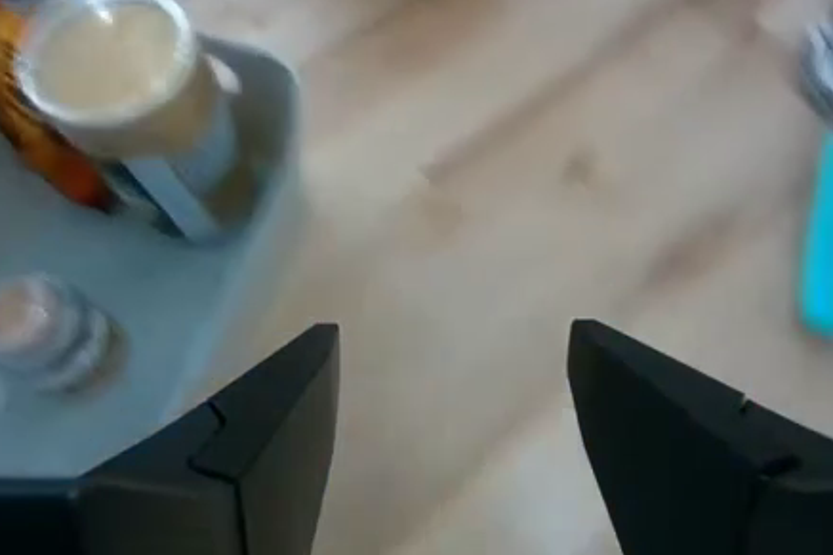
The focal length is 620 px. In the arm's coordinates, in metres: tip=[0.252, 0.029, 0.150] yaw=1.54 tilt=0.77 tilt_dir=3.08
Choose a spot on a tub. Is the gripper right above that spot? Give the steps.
Tub: pixel (121, 71)
Spot straight below the gripper: (416, 445)
Error right in the picture ~ -0.102 m
Error up in the picture ~ 0.108 m
Picture right, in the arm's axes = (cos(yaw), sin(yaw)) = (cos(1.54), sin(1.54)) = (0.031, 1.000)
Picture up, in the arm's axes = (-sin(yaw), cos(yaw)) = (-1.000, 0.031)
Move = error right * picture right + error up * picture up = -0.102 * (0.031, 1.000) + 0.108 * (-1.000, 0.031) = (-0.111, -0.099) m
New position = tip + move = (0.252, 0.029) + (-0.111, -0.099) = (0.141, -0.070) m
Length of the move = sqrt((-0.111)**2 + (-0.099)**2) = 0.149 m
Lined up (within 0.02 m)? 0.149 >= 0.02, so no
